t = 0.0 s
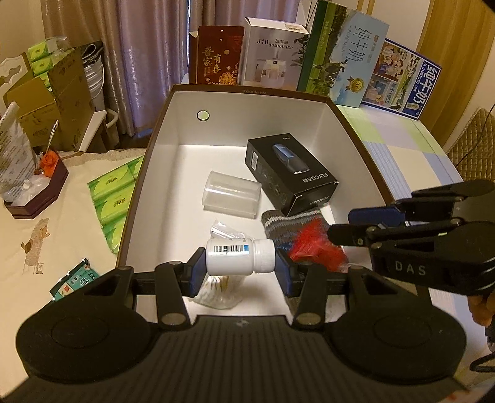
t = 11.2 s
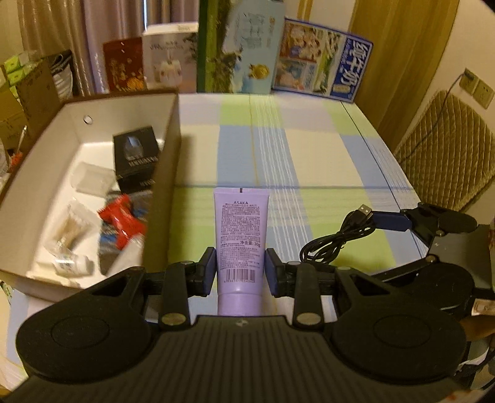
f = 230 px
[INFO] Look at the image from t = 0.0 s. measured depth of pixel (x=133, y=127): 145.2 centimetres
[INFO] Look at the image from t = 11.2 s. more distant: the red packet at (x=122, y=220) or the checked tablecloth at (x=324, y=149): The checked tablecloth
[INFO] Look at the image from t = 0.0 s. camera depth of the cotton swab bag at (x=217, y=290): 21.9 centimetres
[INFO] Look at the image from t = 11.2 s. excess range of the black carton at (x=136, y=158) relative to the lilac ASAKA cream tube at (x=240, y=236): 17.3 centimetres
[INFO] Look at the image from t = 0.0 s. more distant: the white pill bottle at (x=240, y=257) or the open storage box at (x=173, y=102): The open storage box
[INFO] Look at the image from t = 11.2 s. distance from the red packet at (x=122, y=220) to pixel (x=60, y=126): 25.1 centimetres
